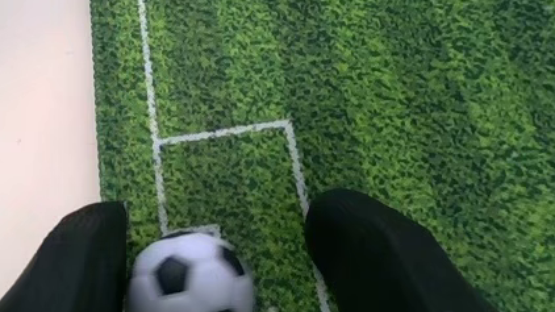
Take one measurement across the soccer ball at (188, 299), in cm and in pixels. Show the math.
True size ≈ 2.2 cm
Edges: (128, 299), (253, 299)
Apparent size = 253 - 128 = 125 px
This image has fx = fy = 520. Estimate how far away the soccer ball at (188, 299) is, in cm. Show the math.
Distance from the camera = focal length * true size / apparent size = 520 * 2.2 / 125 = 9.2 cm
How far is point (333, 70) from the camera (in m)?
0.119
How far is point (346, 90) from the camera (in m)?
0.117
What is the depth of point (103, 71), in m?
0.123
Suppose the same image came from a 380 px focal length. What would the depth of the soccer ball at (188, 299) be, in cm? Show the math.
Distance from the camera = focal length * true size / apparent size = 380 * 2.2 / 125 = 6.7 cm
